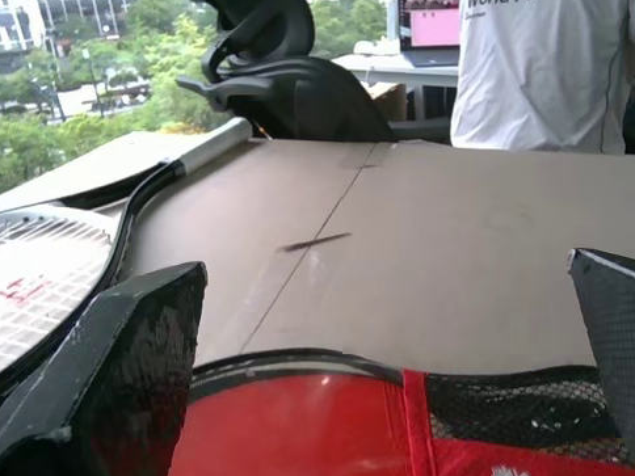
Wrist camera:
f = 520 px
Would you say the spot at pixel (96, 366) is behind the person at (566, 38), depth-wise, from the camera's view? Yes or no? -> No.
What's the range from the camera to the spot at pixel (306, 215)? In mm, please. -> 487 mm.
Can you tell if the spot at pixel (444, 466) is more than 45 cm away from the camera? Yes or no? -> No.
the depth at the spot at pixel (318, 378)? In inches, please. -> 10.9 in.
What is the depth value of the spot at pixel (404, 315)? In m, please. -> 0.339 m.
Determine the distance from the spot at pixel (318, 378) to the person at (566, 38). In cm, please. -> 88.1 cm.
